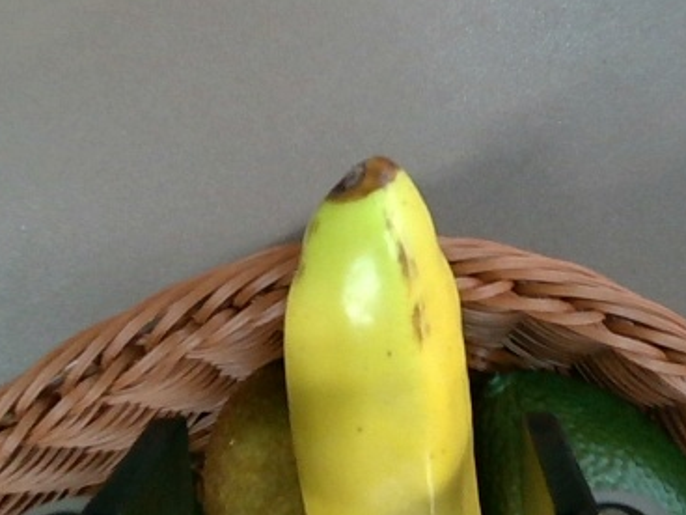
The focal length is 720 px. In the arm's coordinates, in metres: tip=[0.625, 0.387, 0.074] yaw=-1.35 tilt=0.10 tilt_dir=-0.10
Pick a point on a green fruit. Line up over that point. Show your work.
Green fruit: pixel (623, 448)
Where the gripper would land: (354, 439)
Offset right in the image ~ 0.067 m
Offset up in the image ~ -0.011 m
Image right, in the arm's axes = (cos(yaw), sin(yaw)) = (cos(-1.35), sin(-1.35)) = (0.219, -0.976)
Image up, in the arm's axes = (-sin(yaw), cos(yaw)) = (0.976, 0.219)
Move = offset right * image right + offset up * image up = 0.067 * (0.219, -0.976) + (-0.011) * (0.976, 0.219) = (0.004, -0.068) m
Goal = tip + move = (0.625, 0.387) + (0.004, -0.068) = (0.629, 0.319) m
Length of the move = sqrt(0.004**2 + (-0.068)**2) = 0.068 m
Lined up to begin with (within 0.02 m)? 0.068 >= 0.02, so no
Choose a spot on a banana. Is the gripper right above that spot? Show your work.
Banana: pixel (373, 331)
Where the gripper would land: (354, 439)
Offset right in the image ~ 0.005 m
Offset up in the image ~ 0.031 m
Image right, in the arm's axes = (cos(yaw), sin(yaw)) = (cos(-1.35), sin(-1.35)) = (0.219, -0.976)
Image up, in the arm's axes = (-sin(yaw), cos(yaw)) = (0.976, 0.219)
Move = offset right * image right + offset up * image up = 0.005 * (0.219, -0.976) + 0.031 * (0.976, 0.219) = (0.031, 0.002) m
Goal = tip + move = (0.625, 0.387) + (0.031, 0.002) = (0.656, 0.389) m
Length of the move = sqrt(0.031**2 + 0.002**2) = 0.031 m
Lined up (within 0.02 m)? 0.031 >= 0.02, so no
